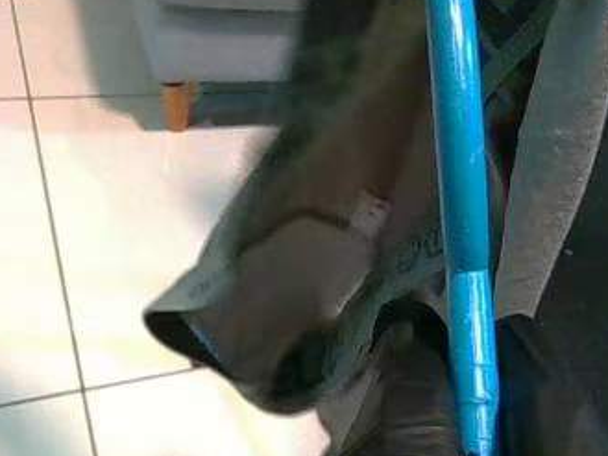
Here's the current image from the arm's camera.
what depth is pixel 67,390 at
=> Pixel 67,390 is at a depth of 34.5 inches.
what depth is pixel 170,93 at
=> Pixel 170,93 is at a depth of 44.9 inches.
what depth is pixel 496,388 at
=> Pixel 496,388 is at a depth of 3.0 inches.
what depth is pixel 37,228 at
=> Pixel 37,228 is at a depth of 40.8 inches.
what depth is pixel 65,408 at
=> Pixel 65,408 is at a depth of 34.0 inches.
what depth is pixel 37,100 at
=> Pixel 37,100 is at a depth of 47.9 inches.
